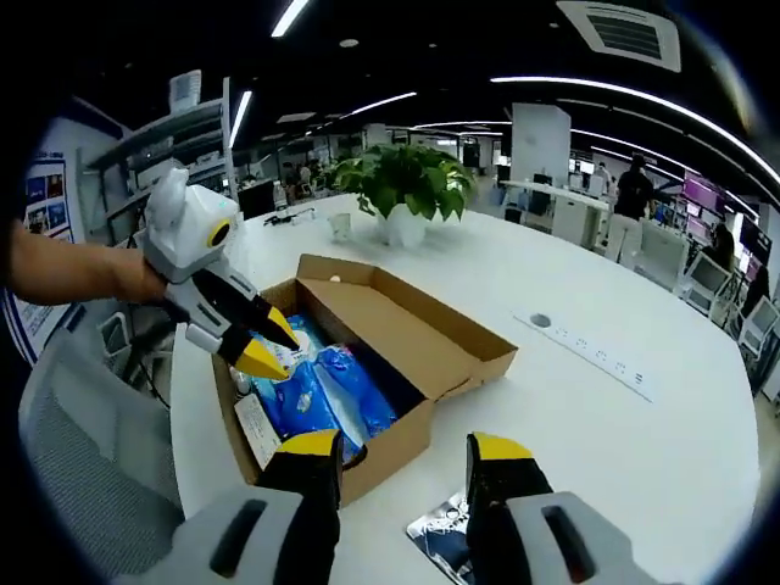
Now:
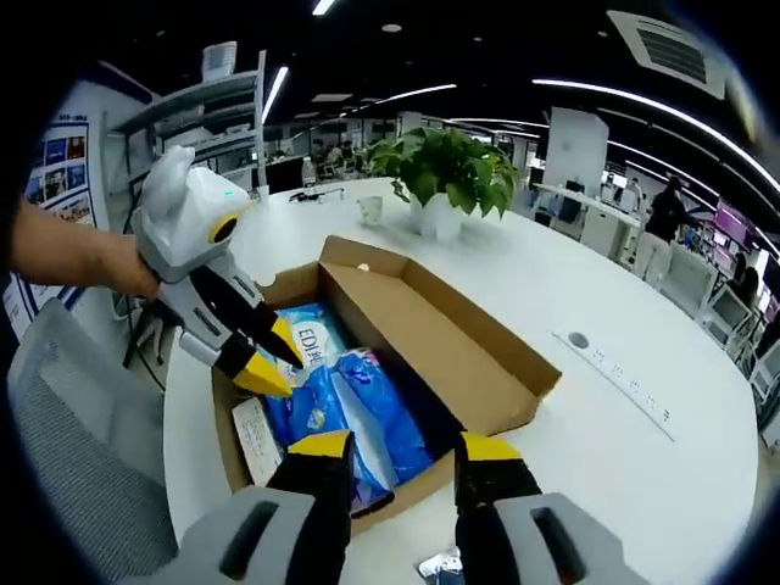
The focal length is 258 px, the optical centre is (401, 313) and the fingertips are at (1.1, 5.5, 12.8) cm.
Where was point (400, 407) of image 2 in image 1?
[371, 386]
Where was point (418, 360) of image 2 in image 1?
[386, 349]
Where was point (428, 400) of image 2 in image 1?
[395, 378]
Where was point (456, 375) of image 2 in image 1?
[417, 357]
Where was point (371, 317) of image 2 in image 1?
[344, 320]
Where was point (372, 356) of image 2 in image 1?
[346, 349]
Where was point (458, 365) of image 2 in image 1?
[421, 349]
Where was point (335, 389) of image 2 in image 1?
[317, 377]
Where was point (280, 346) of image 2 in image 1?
[276, 331]
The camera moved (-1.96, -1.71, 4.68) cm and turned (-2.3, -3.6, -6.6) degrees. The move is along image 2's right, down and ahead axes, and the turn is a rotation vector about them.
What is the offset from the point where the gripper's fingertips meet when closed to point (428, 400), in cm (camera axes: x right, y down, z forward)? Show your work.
In image 1: (395, 378)
Lens distortion: too large to triangulate
Depth by eye ≈ 18.0 cm
Right of the camera ≈ 1.9 cm
Down from the camera ≈ 6.4 cm
From the fingertips = (right, down, depth) - fingertips = (1.9, 6.4, 18.0) - (1.1, 5.5, 12.8) = (0.8, 0.9, 5.2) cm
Between the fingers? no
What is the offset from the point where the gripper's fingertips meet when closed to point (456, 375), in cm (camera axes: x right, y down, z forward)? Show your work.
In image 1: (417, 357)
Lens distortion: too large to triangulate
Depth by eye ≈ 21.3 cm
Right of the camera ≈ 4.7 cm
Down from the camera ≈ 5.4 cm
From the fingertips = (right, down, depth) - fingertips = (4.7, 5.4, 21.3) - (1.1, 5.5, 12.8) = (3.6, -0.1, 8.5) cm
Between the fingers? no
